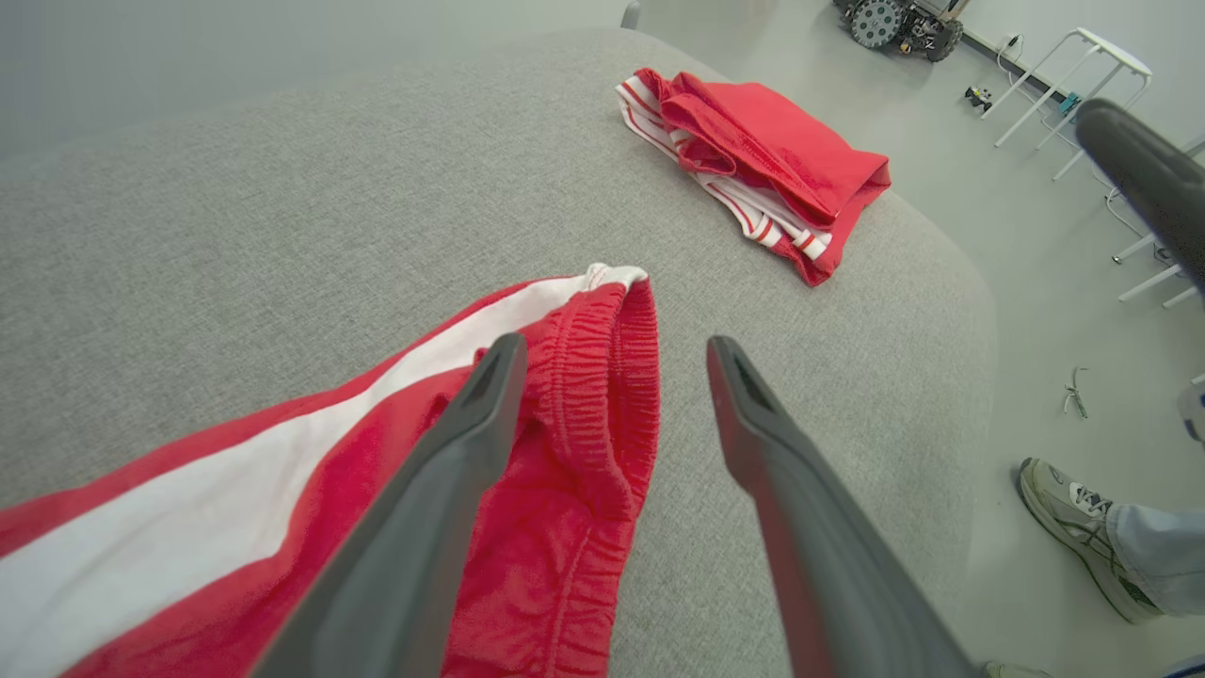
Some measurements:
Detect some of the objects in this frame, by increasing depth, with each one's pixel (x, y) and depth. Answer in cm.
1. folded red garment: [794, 186]; 28.7 cm
2. gray sneaker: [1073, 514]; 67.7 cm

